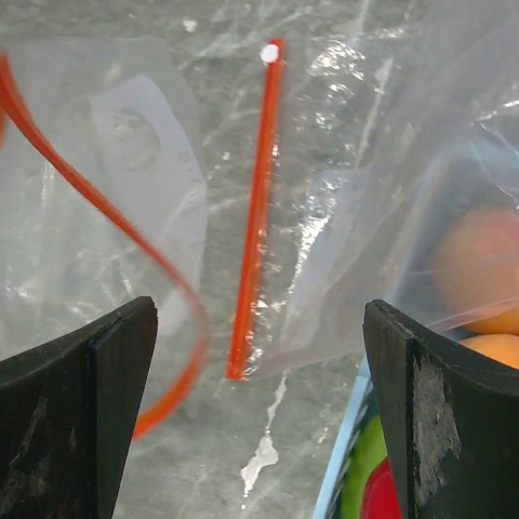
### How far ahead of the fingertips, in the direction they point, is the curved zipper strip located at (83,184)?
Roughly 193 millimetres

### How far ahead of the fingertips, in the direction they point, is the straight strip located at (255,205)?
Roughly 151 millimetres

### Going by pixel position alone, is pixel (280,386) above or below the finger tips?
Below

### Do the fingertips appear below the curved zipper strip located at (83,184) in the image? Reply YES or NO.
YES

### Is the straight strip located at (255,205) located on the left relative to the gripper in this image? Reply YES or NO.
YES

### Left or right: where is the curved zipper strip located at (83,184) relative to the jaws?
Left

